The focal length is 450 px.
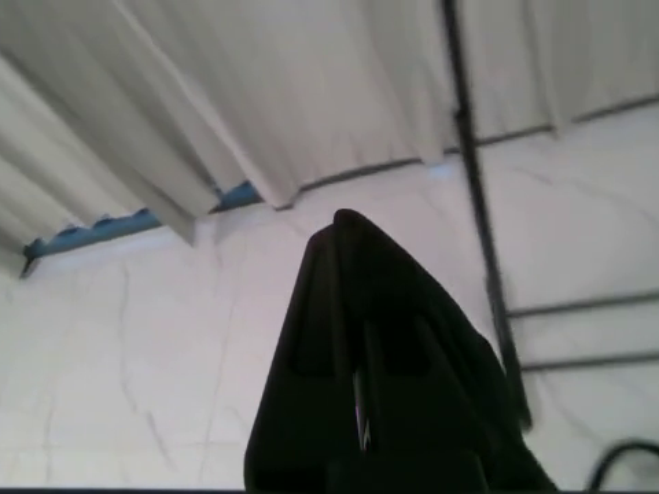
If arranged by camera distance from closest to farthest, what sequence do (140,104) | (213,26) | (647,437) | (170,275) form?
(647,437)
(213,26)
(140,104)
(170,275)

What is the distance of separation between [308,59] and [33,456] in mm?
1600

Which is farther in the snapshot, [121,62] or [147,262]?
[147,262]

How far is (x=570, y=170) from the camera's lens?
4.506ft

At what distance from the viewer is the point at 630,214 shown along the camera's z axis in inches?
48.66

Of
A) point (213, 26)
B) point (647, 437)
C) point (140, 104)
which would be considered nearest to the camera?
point (647, 437)

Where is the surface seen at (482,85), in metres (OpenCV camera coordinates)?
(0.471, -0.497, 1.403)

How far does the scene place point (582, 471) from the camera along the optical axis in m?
0.949

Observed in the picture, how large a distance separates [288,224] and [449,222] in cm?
57.5

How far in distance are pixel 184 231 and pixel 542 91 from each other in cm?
127.9

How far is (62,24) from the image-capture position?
1.213 metres

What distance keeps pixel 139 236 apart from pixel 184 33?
101.3 centimetres

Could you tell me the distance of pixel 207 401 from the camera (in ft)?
4.418

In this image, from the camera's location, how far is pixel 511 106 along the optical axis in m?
1.447

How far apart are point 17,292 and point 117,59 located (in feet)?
4.457

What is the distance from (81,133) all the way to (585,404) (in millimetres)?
1513

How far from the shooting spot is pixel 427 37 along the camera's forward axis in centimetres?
128.9

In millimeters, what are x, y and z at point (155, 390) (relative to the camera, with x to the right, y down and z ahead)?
(-572, 474, 1434)

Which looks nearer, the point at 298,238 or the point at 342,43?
the point at 342,43

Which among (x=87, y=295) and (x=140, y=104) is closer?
(x=140, y=104)

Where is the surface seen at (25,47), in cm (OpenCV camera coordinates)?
(-83.7, -55.1, 117.3)

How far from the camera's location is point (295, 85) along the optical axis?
1421 mm

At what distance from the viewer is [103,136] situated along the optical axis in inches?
54.80
